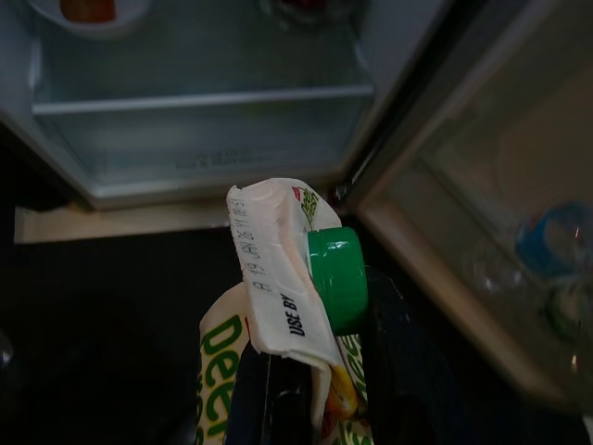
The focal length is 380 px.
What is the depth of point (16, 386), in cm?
60.4
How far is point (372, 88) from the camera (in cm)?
52.1
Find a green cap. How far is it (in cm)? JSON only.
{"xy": [335, 279], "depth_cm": 8.5}
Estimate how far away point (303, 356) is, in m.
0.068
